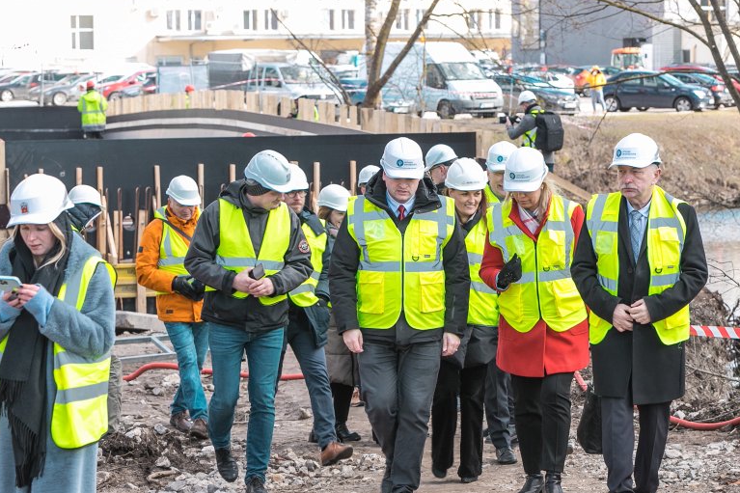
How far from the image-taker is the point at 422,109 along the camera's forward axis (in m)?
54.0

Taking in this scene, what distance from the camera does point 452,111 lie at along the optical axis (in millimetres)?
64340

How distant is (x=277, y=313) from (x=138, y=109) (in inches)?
1941

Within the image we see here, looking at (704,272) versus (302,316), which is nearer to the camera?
(704,272)

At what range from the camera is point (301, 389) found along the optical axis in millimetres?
19605

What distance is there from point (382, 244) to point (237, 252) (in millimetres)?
950

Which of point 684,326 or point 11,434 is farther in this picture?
point 684,326

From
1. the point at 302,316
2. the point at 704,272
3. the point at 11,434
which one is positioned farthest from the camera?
the point at 302,316

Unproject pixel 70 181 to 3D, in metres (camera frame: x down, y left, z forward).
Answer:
(-0.85, 3.91, 29.85)

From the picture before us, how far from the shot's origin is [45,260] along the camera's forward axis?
9054 mm

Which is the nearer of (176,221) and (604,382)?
(604,382)

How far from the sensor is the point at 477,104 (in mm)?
64100

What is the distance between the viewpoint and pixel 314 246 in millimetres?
15039

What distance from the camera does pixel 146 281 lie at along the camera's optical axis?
1526cm

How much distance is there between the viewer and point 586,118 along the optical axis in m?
62.4

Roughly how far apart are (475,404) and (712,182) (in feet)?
152

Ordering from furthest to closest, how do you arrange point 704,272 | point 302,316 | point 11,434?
point 302,316 → point 704,272 → point 11,434

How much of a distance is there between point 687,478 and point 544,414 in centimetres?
147

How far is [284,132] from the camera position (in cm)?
4812

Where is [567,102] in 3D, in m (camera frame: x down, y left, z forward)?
(-4.29, -5.90, 67.88)

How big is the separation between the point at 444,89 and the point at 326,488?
171ft

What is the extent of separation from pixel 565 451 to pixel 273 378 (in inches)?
72.2

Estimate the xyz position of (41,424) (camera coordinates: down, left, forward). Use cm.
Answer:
(70, 129, 899)
